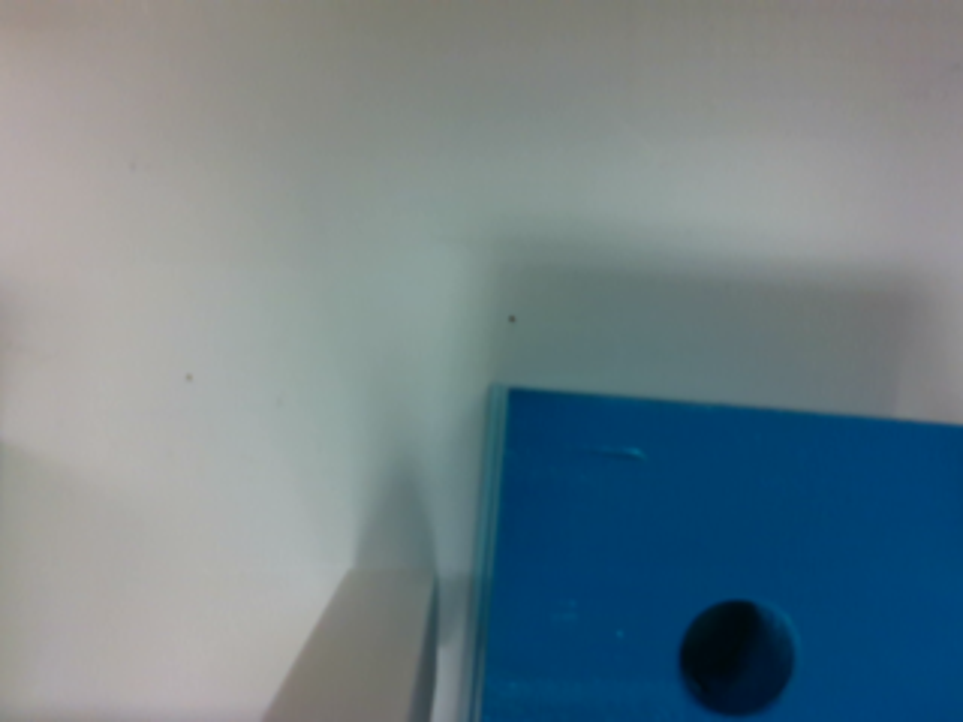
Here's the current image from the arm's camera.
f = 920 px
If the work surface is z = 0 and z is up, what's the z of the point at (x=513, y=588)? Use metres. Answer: ~0.030 meters.
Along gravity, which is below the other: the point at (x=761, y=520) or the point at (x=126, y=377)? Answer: The point at (x=126, y=377).
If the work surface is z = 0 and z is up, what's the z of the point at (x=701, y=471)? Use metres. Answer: ~0.030 meters.
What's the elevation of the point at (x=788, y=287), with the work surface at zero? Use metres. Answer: ~0.000 meters.
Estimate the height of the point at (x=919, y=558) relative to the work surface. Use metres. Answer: ~0.030 meters.
